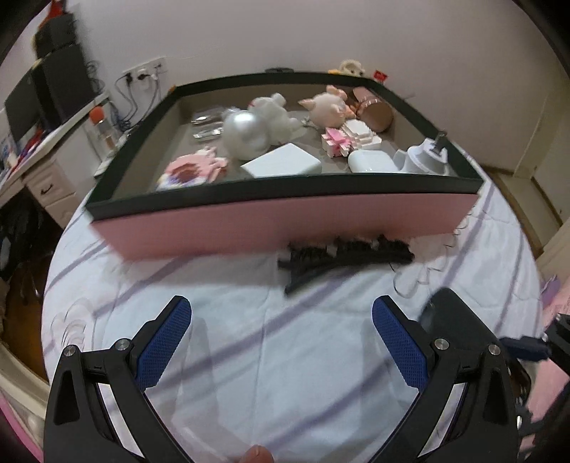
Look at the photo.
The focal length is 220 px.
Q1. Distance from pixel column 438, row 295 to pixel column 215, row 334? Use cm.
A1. 13.8

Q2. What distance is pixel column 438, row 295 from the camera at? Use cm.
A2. 10.9

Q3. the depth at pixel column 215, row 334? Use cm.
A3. 11.2

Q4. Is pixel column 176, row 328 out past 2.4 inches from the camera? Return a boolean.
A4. True

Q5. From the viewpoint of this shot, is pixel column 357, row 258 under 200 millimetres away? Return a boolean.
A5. True

